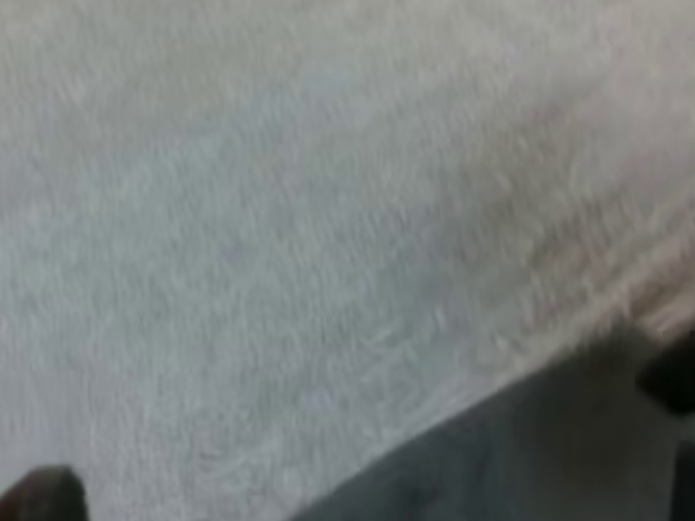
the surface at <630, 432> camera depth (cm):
42
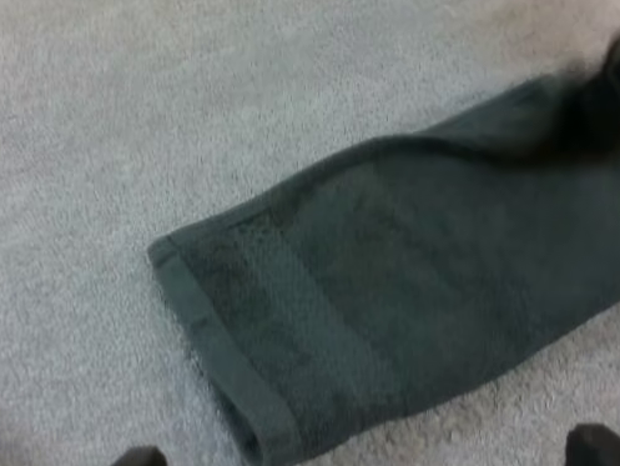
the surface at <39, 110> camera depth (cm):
42
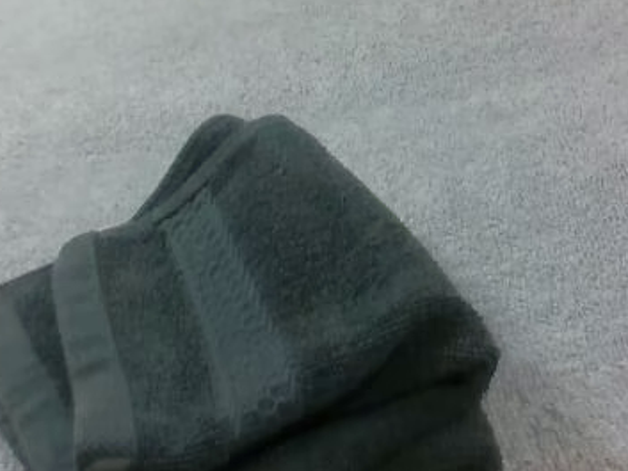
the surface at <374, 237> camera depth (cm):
33
